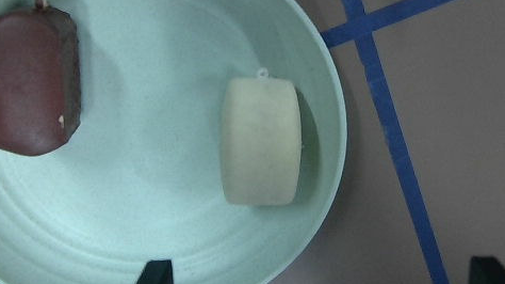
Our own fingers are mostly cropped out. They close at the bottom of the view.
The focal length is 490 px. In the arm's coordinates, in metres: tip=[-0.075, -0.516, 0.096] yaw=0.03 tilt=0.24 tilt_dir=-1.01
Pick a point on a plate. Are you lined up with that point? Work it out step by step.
Plate: at (176, 16)
Where the gripper would land: (287, 172)
Gap right in the image ≈ -0.048 m
Gap up in the image ≈ 0.067 m
Image right, in the arm's axes = (cos(yaw), sin(yaw)) = (cos(0.03), sin(0.03)) = (1.000, 0.030)
Image up, in the arm's axes = (-sin(yaw), cos(yaw)) = (-0.030, 1.000)
Move = gap right × image right + gap up × image up = -0.048 × (1.000, 0.030) + 0.067 × (-0.030, 1.000) = (-0.050, 0.066) m
New position = tip + move = (-0.075, -0.516) + (-0.050, 0.066) = (-0.125, -0.450) m
Distance to move = √((-0.050)² + 0.066²) = 0.083 m
Lined up (within 0.02 m)? 0.083 ≥ 0.02, so no
